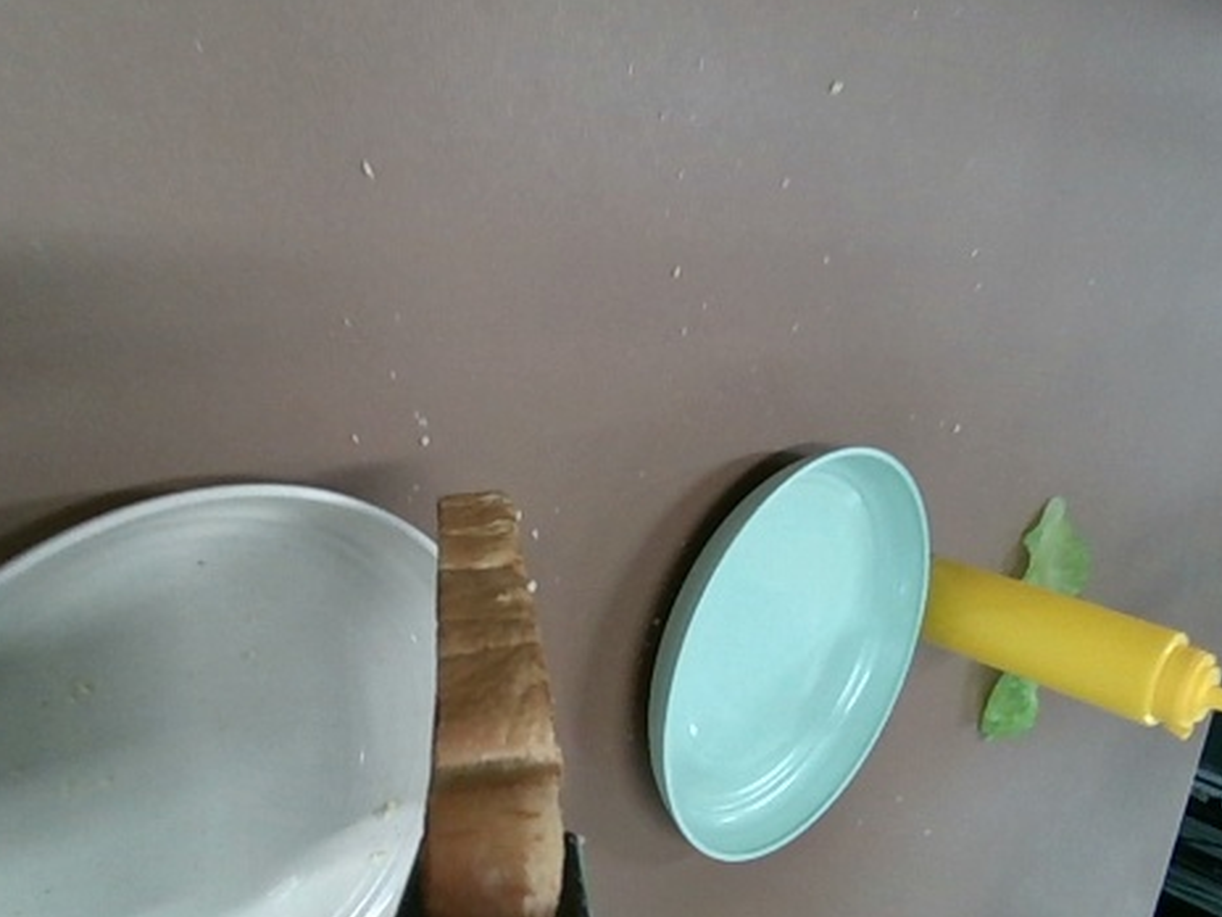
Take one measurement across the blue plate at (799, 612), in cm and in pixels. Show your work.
Physical size ≈ 19.4 cm
Opposite edges: (696, 846), (876, 450)
Size in the image = √((876 - 696)² + (846 - 450)²) = 435 px
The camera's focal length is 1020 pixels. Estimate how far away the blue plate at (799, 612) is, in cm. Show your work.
Distance from the camera = focal length · physical size / size in the image = 1020 · 19.4 / 435 = 45.5 cm
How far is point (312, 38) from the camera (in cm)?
26.0
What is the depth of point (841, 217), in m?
0.437
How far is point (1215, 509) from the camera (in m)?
0.996
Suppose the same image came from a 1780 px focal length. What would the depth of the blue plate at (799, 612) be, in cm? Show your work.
Distance from the camera = focal length · physical size / size in the image = 1780 · 19.4 / 435 = 79.4 cm
